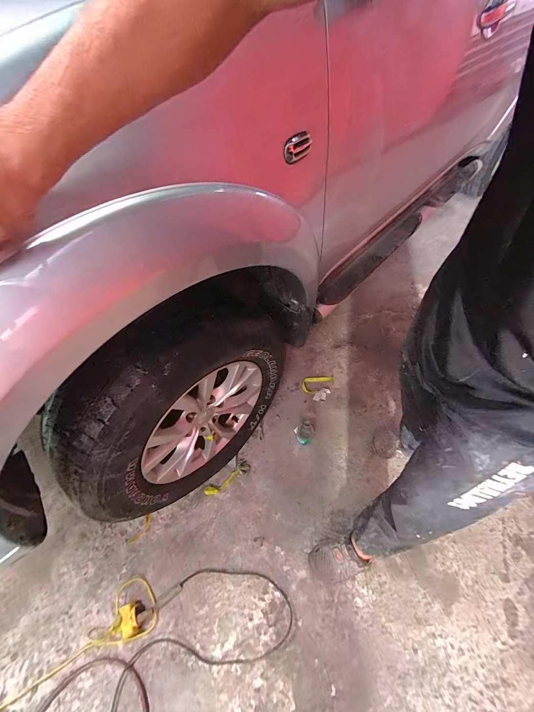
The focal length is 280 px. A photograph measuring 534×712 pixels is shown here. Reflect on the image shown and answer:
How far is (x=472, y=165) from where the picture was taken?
71.03 inches

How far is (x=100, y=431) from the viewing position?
0.561 meters

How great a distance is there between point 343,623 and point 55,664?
0.893 metres

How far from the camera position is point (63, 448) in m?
0.593

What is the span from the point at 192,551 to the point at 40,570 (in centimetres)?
55.9

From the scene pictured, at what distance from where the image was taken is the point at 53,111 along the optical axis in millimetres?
229

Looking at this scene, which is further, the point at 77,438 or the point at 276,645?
the point at 276,645

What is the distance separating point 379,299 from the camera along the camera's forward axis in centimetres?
171.0

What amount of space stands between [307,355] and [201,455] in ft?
2.470

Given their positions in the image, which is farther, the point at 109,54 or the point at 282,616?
the point at 282,616

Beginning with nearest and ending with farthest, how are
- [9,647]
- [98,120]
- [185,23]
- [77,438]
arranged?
1. [185,23]
2. [98,120]
3. [77,438]
4. [9,647]

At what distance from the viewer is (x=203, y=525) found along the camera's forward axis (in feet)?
3.435

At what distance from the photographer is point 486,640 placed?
33.11 inches

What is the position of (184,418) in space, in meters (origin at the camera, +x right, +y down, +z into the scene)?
(-0.244, 0.185, 0.824)

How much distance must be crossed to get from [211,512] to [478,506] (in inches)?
34.65

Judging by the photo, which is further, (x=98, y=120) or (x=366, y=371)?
(x=366, y=371)

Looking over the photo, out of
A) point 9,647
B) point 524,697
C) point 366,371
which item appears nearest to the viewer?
point 524,697

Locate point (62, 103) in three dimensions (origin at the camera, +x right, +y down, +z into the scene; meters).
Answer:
(-0.167, -0.205, 0.228)

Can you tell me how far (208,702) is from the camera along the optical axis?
78.4 centimetres

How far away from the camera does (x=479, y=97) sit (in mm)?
1515

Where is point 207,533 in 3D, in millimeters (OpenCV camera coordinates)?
(-219, 653, 1030)

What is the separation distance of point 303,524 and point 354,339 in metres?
0.966

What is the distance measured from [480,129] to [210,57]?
218.6 cm
